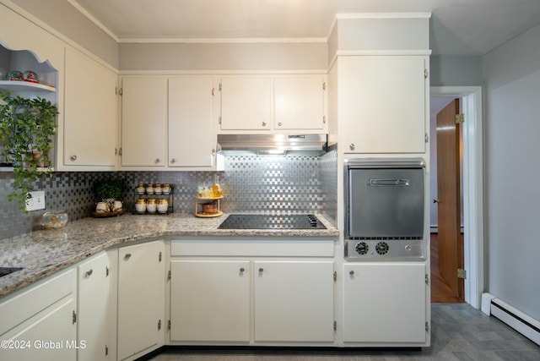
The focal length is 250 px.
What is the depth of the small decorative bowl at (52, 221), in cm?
172.0
